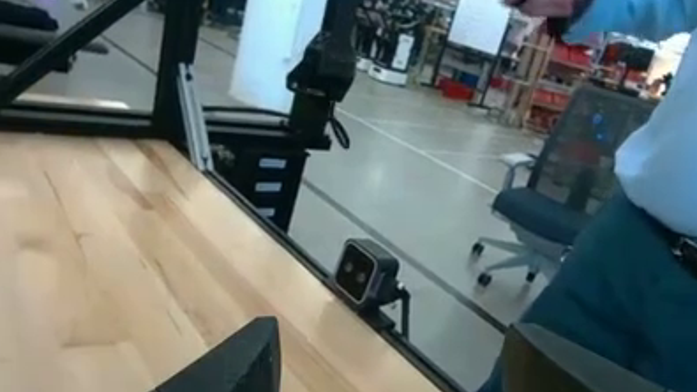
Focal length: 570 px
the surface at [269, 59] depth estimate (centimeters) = 353
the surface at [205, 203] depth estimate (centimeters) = 63
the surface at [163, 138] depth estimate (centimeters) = 79
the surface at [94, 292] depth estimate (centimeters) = 41
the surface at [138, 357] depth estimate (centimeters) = 35
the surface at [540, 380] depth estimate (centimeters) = 9
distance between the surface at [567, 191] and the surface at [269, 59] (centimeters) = 216
